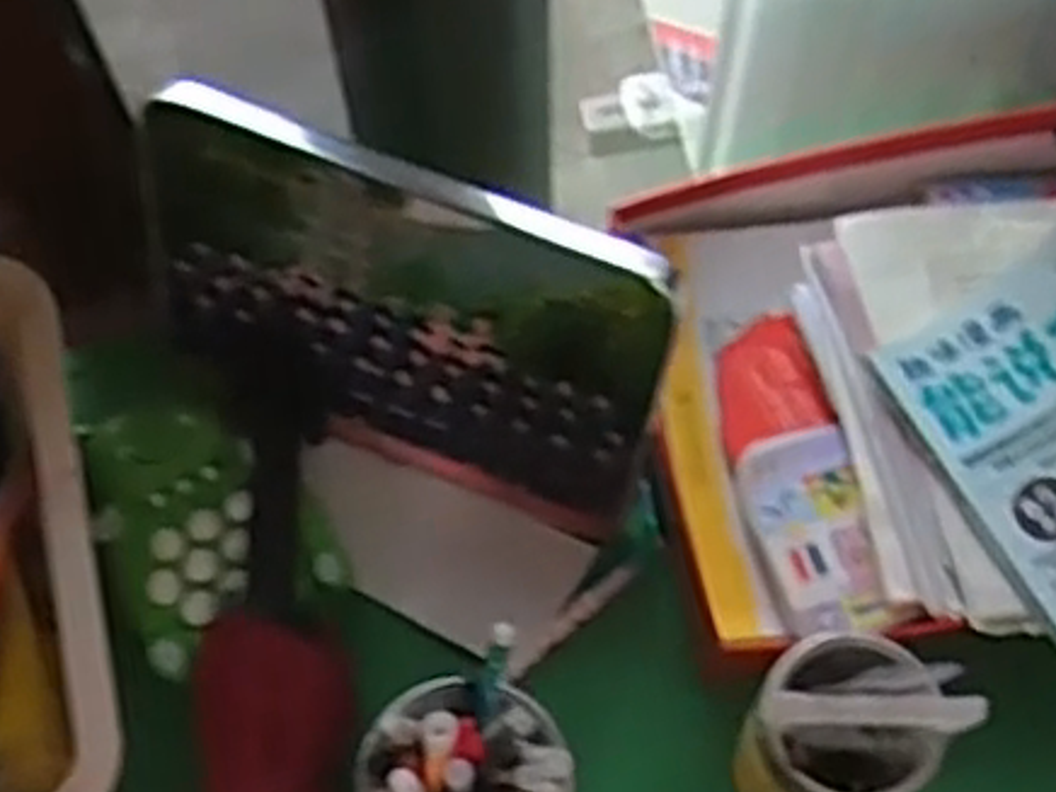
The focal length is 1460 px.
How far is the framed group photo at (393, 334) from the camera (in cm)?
66.6
